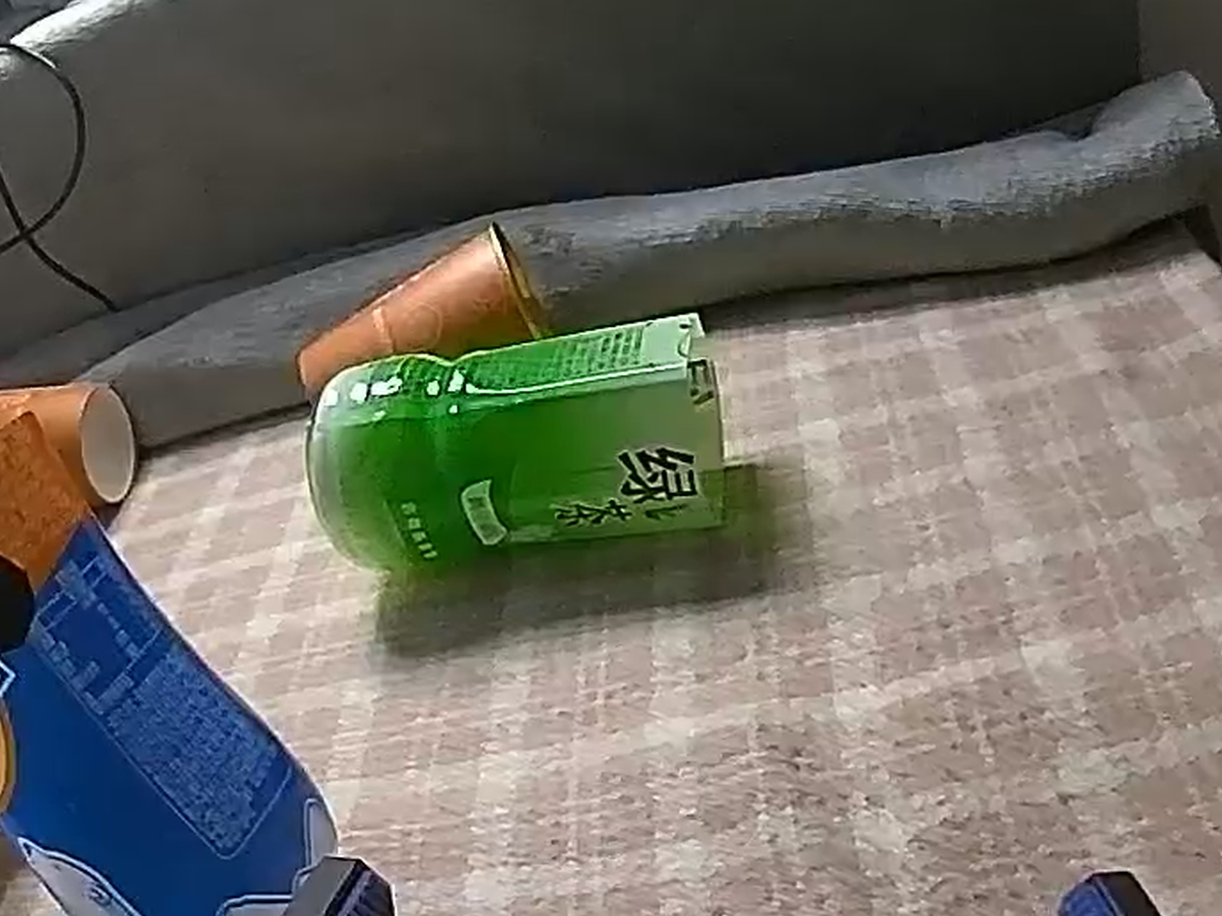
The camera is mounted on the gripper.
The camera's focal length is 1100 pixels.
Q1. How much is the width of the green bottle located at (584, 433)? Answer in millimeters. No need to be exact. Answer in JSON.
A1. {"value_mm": 58}

